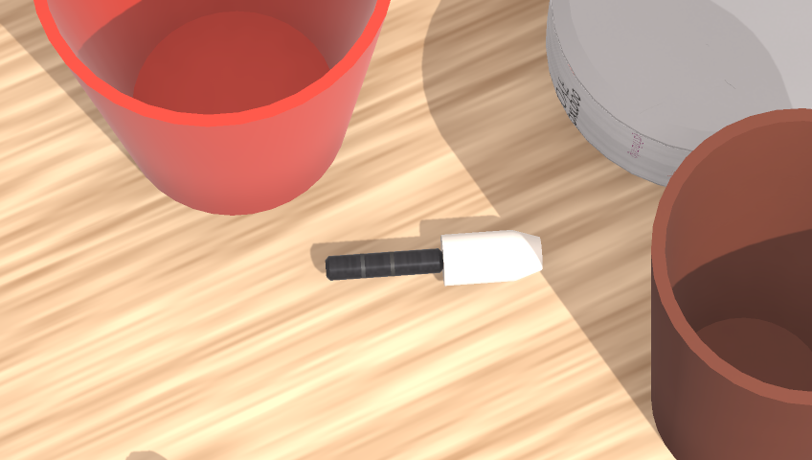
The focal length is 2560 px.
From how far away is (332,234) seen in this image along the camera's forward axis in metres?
0.66

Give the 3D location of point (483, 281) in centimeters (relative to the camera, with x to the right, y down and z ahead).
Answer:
(2.0, 1.3, 65.2)

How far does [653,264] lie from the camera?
54.7 centimetres

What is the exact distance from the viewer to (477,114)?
67.6 cm

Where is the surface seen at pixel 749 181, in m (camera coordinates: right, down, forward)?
(0.078, -0.011, 0.581)

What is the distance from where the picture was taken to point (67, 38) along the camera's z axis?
1.965ft

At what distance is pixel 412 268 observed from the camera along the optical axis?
25.63 inches

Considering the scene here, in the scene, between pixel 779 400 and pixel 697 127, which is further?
pixel 697 127

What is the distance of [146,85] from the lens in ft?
2.21

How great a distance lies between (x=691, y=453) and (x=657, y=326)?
0.07 metres

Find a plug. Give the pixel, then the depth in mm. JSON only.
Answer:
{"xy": [452, 260], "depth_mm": 647}

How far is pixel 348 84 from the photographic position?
0.60 metres

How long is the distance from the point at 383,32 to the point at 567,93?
5.6 cm

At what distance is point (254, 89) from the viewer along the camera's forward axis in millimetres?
673

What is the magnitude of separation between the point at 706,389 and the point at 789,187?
5.8 centimetres

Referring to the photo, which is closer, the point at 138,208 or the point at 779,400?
the point at 779,400

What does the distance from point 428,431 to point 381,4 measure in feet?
0.39
